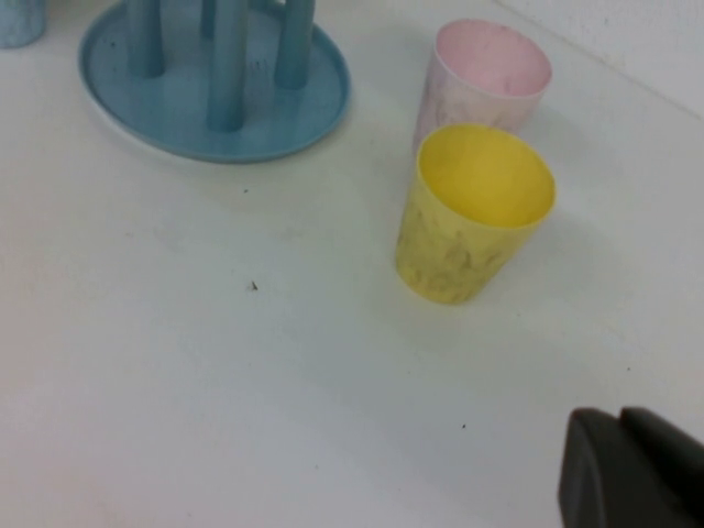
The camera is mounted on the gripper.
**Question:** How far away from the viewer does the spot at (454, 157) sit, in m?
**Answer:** 0.38

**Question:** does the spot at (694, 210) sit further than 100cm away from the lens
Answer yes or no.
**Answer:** No.

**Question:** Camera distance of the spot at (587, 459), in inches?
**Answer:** 4

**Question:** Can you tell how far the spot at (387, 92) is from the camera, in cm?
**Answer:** 52

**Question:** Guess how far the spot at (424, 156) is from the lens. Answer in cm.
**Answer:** 36

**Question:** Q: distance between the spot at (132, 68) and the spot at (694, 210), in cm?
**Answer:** 42

